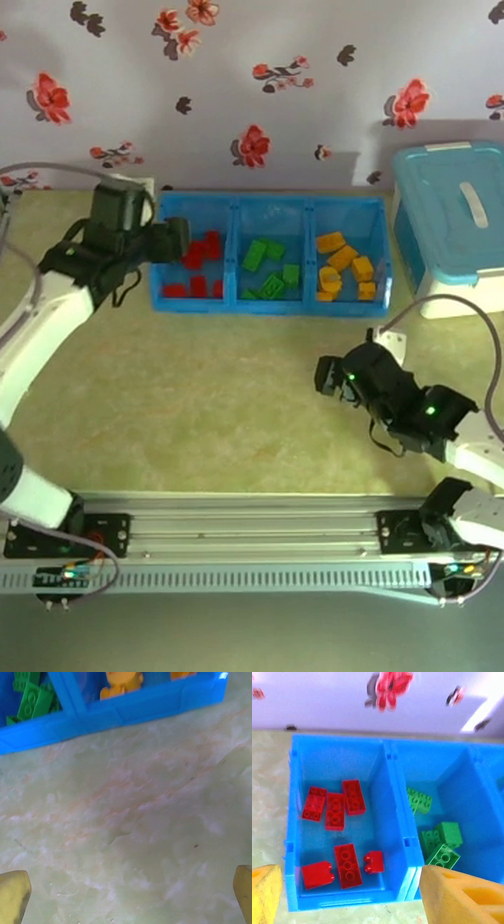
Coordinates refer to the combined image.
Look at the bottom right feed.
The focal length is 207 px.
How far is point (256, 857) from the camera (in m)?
0.329
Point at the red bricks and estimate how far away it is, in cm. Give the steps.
Position in the image: (347, 865)
Edge pixels: (343, 845), (352, 886)
Span in the image = sqrt((352 - 343)**2 + (886 - 845)**2) = 42 px
Actual span ~ 6.3 cm
Distance = focal length * actual span / span in the image = 207 * 6.3 / 42 = 31.0 cm
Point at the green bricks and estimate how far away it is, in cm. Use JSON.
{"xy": [442, 834], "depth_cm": 36.1}
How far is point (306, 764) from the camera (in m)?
0.356
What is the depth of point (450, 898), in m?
0.067
